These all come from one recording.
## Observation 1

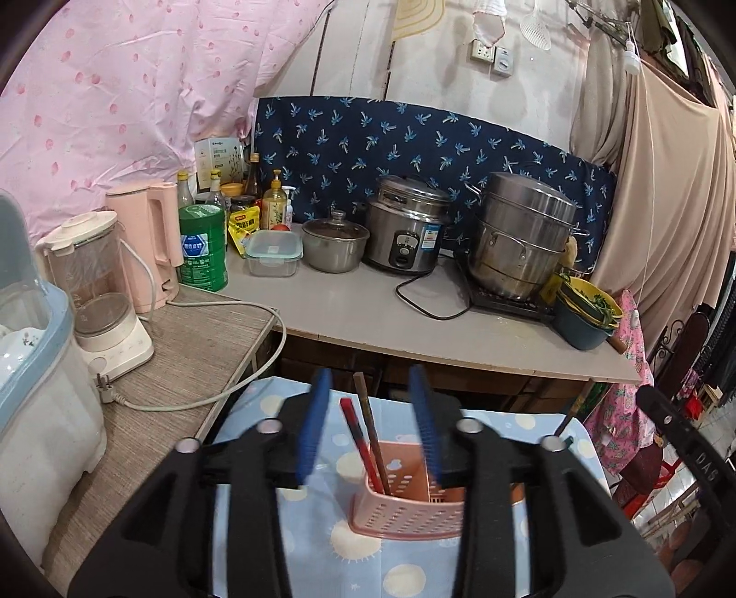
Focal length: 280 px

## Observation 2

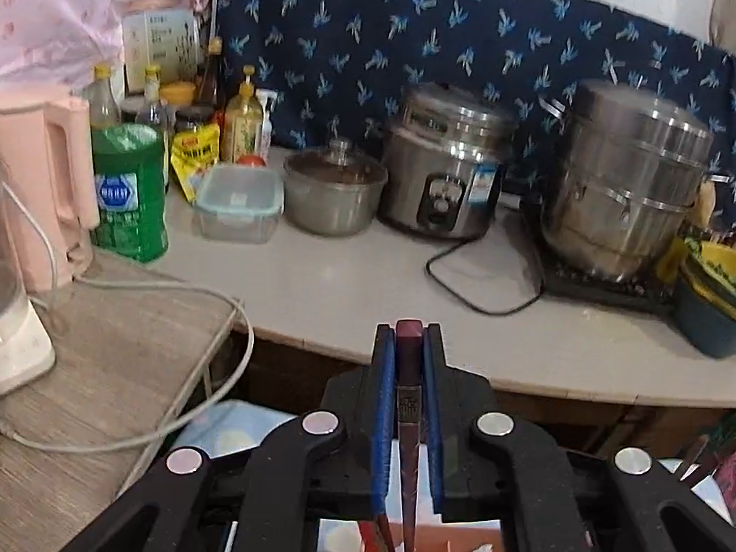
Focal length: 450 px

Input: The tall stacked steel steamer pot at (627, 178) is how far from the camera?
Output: Approx. 65.2 centimeters.
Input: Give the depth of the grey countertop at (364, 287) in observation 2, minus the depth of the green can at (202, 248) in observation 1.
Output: 15.3 centimeters.
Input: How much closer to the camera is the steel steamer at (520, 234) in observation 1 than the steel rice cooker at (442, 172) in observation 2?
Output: 13.4 centimeters.
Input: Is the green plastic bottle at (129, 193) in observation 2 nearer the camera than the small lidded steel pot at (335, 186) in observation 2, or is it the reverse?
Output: The green plastic bottle.
